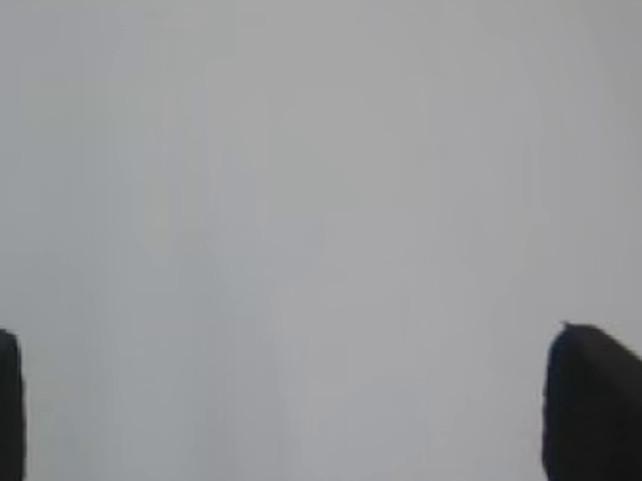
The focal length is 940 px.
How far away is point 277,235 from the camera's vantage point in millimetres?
414

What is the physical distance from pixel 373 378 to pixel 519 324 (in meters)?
0.065

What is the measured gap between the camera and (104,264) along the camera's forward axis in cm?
40.3

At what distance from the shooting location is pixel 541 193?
0.429m

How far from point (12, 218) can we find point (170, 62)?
4.53 inches

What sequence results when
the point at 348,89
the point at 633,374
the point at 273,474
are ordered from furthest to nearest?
1. the point at 348,89
2. the point at 273,474
3. the point at 633,374

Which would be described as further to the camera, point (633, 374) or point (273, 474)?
point (273, 474)

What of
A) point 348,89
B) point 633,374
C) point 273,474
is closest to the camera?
point 633,374

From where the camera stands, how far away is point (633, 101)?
0.461m

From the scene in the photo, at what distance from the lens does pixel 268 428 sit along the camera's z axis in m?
0.366

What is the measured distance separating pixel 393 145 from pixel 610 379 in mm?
347

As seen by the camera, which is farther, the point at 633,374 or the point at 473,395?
the point at 473,395

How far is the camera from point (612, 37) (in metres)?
0.485

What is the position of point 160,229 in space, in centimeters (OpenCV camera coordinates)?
(-7.0, -0.5, 41.3)

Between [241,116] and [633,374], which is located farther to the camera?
[241,116]

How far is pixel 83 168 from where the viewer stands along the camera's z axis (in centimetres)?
43.1

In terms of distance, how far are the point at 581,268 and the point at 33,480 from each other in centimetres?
23.4

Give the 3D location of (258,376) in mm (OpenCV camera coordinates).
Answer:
(-25, 53, 377)

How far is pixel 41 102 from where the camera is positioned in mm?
451

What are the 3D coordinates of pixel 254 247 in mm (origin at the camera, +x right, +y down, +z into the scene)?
(-29, 3, 409)

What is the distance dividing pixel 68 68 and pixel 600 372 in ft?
1.335

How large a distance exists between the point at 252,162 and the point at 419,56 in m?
0.107

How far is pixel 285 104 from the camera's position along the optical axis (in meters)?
0.456
